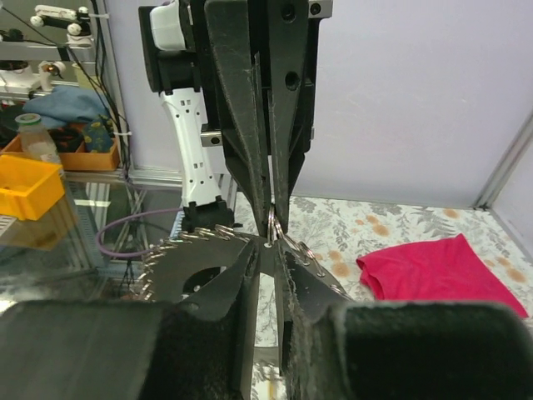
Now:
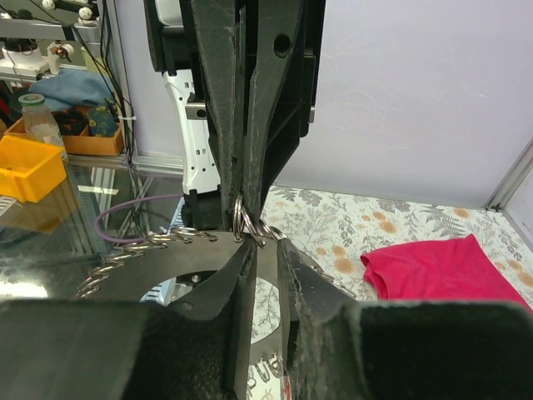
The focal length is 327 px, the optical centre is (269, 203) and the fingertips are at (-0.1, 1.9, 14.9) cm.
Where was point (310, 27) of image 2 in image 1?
[308, 60]
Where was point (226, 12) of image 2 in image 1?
[244, 58]
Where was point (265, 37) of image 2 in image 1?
[277, 75]
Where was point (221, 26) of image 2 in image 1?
[240, 69]
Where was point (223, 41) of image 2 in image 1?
[243, 81]
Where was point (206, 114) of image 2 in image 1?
[220, 140]
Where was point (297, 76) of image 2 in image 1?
[301, 102]
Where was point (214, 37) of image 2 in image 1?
[235, 79]
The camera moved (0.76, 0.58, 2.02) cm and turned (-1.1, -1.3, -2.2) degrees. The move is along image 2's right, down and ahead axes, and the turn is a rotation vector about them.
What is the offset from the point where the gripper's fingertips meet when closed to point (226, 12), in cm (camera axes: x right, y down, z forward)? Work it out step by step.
Match in image 1: (244, 58)
Lens distortion: small
Corrected for the turn = (244, 58) rotated by (1.1, 1.3, 2.2) degrees = (257, 50)
Parallax in y = 50 - 12 = 38 px
Pixels from centre = 50 - 203 = -153 px
Depth = (focal length * move down - pixels from centre * move ahead) / parallax = (327 * 0.58 - (-153) * 2.02) / 38 = (189.66 - (-309.06)) / 38 = 498.72 / 38 = 13.1 cm
Right of the camera = (x - centre x) * depth / focal length = (226 - 269) * 13.1 / 327 = -1.7 cm
Down from the camera = (y - centre y) * depth / focal length = (12 - 203) * 13.1 / 327 = -7.7 cm
From the fingertips = (right, down, depth) - fingertips = (-1.7, -7.7, 13.1) - (-0.1, 1.9, 14.9) = (-1.6, -9.6, -1.8) cm
Between the fingers? no
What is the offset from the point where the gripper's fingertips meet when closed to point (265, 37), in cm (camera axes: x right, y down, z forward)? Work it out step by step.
Match in image 1: (277, 75)
Lens distortion: small
Corrected for the turn = (277, 75) rotated by (1.1, 1.3, 2.2) degrees = (290, 68)
Parallax in y = 68 - 37 = 31 px
Pixels from centre = 68 - 203 = -135 px
Depth = (focal length * move down - pixels from centre * move ahead) / parallax = (327 * 0.58 - (-135) * 2.02) / 31 = (189.66 - (-272.7)) / 31 = 462.36 / 31 = 14.9 cm
Right of the camera = (x - centre x) * depth / focal length = (265 - 269) * 14.9 / 327 = -0.2 cm
Down from the camera = (y - centre y) * depth / focal length = (37 - 203) * 14.9 / 327 = -7.6 cm
From the fingertips = (right, down, depth) - fingertips = (-0.2, -7.6, 14.9) - (-0.1, 1.9, 14.9) = (-0.1, -9.5, 0.0) cm
Between the fingers? no
